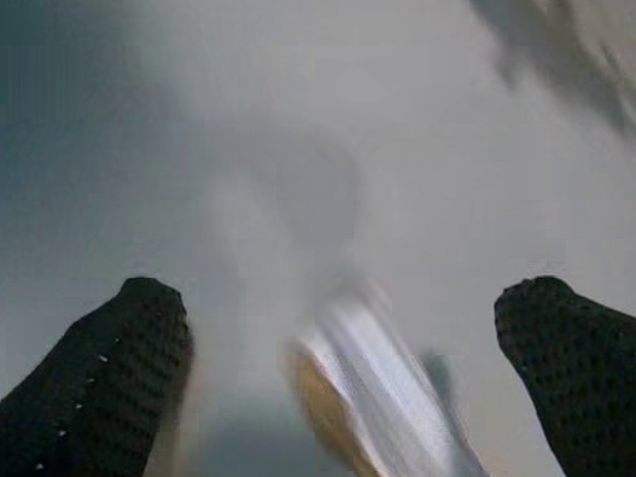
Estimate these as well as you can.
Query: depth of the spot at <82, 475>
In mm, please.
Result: 60 mm
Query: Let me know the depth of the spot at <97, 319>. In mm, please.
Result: 74 mm
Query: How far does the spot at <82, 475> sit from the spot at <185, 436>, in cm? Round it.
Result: 4 cm
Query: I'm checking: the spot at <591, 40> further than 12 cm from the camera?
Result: yes
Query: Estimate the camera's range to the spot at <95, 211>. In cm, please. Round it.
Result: 10 cm
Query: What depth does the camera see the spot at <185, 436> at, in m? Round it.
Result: 0.10 m
